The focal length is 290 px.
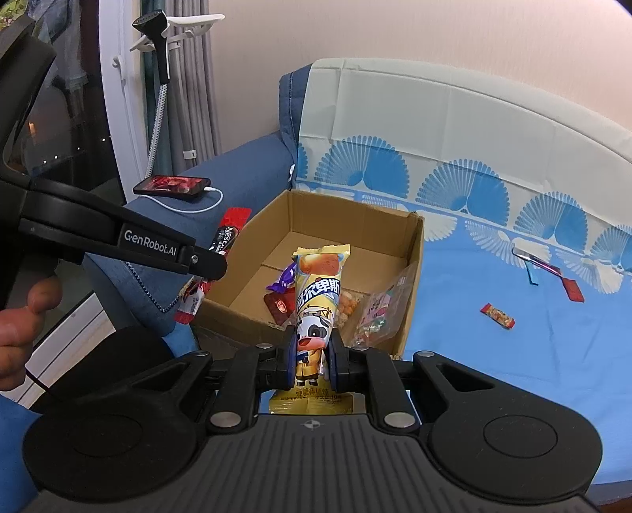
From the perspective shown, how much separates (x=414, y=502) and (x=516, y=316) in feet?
1.92

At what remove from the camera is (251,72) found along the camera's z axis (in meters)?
0.94

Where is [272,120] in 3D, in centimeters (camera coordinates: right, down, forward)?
(-15.9, -55.6, 103.6)

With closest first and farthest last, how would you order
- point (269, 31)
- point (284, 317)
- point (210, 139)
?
point (284, 317)
point (269, 31)
point (210, 139)

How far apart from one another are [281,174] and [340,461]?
790 millimetres

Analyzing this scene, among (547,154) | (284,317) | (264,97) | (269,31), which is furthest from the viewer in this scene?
(264,97)

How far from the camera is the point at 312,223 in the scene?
62.3 cm

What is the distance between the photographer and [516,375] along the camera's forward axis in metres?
0.37

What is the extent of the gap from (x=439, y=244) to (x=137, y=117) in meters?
1.18

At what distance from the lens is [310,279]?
151 millimetres

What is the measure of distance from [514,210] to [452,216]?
0.620 feet

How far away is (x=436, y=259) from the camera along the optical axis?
62.1 cm

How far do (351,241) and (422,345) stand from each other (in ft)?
0.87

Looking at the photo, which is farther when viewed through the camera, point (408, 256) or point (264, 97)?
point (264, 97)

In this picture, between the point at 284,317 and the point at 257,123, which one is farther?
the point at 257,123

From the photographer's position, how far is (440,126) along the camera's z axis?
0.67 m

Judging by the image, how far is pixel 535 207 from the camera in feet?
2.12

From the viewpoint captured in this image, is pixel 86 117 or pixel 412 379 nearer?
pixel 412 379

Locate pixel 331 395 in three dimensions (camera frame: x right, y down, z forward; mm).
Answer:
(7, 52, 110)

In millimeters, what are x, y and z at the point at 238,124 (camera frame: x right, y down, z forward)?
(-313, -578, 1099)

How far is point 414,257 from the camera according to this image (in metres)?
0.49

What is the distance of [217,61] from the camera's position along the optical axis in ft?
3.13

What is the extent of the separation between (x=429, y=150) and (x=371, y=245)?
346 millimetres
